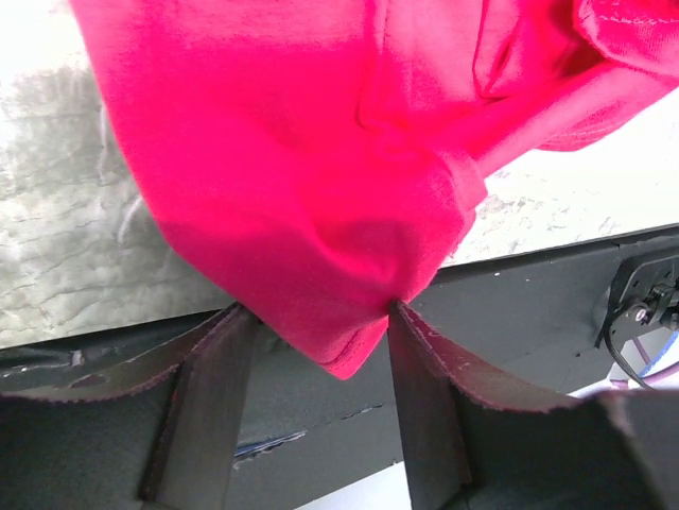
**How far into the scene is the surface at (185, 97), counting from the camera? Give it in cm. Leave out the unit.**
10.6

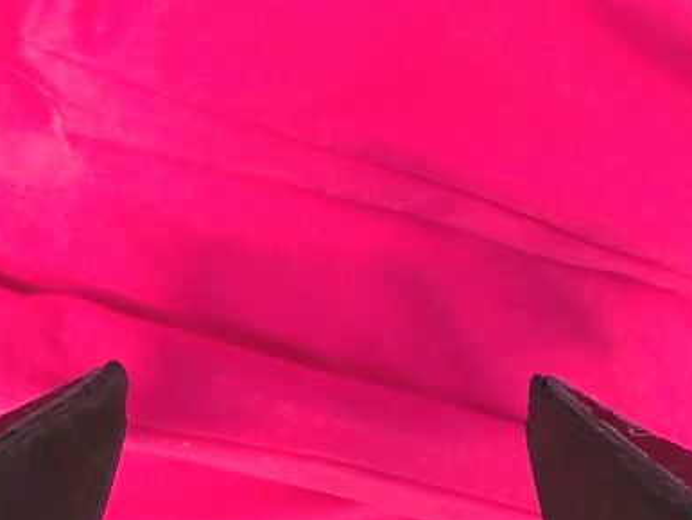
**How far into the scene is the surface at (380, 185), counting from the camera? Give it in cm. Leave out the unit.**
17.2

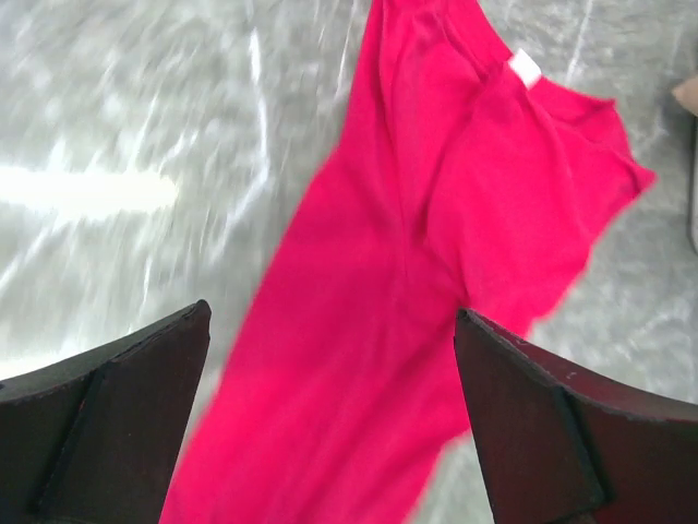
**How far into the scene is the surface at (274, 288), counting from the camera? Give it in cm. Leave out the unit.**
29.7

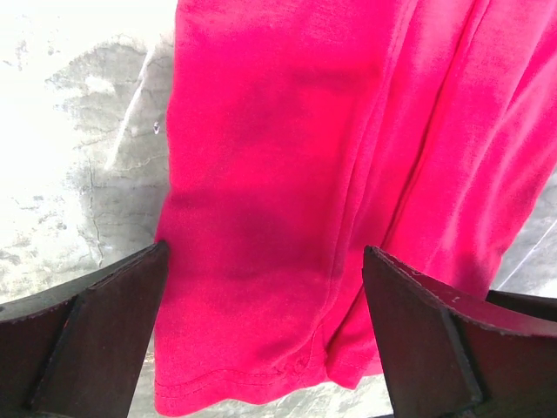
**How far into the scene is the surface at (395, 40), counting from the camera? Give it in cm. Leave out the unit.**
13.0

